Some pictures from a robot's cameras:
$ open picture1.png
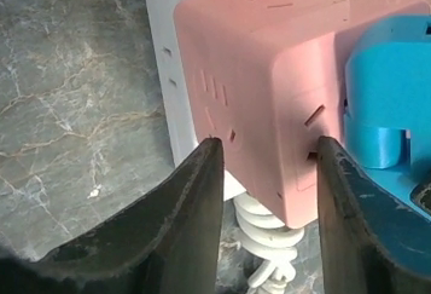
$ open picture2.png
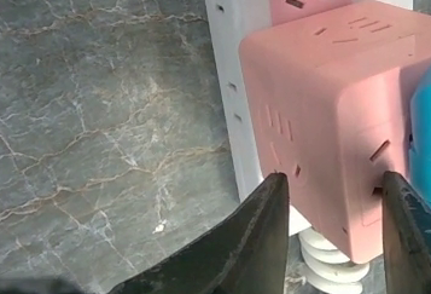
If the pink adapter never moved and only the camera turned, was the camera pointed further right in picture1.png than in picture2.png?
yes
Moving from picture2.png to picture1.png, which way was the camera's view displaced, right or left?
right
